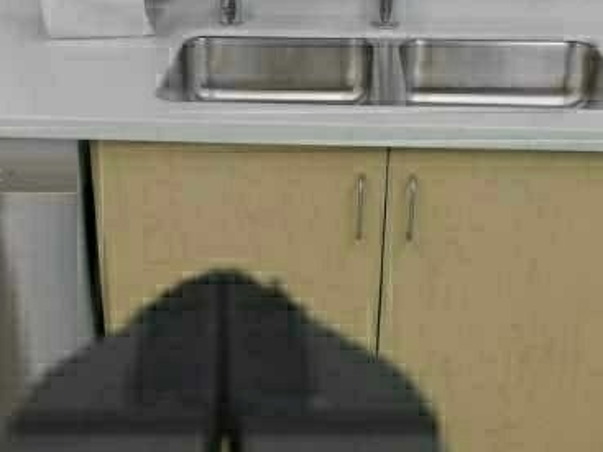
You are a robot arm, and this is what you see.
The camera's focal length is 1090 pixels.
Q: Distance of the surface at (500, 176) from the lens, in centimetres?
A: I'd say 158.1 centimetres.
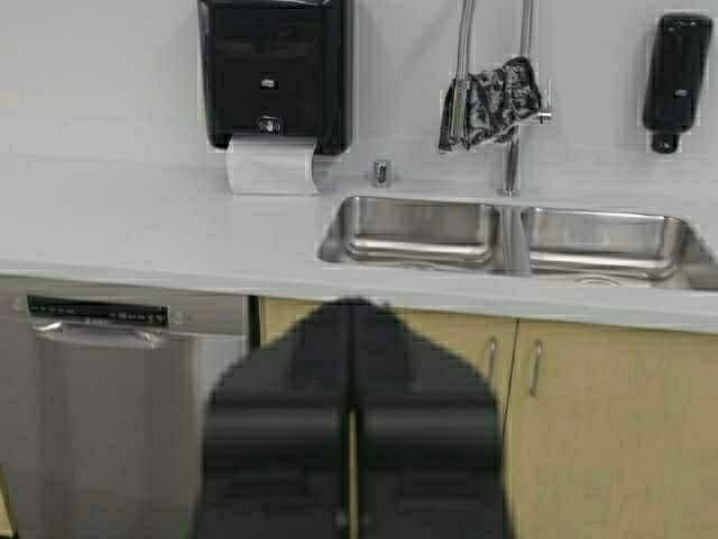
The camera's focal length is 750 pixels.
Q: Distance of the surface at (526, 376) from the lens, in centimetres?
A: I'd say 125.9 centimetres.
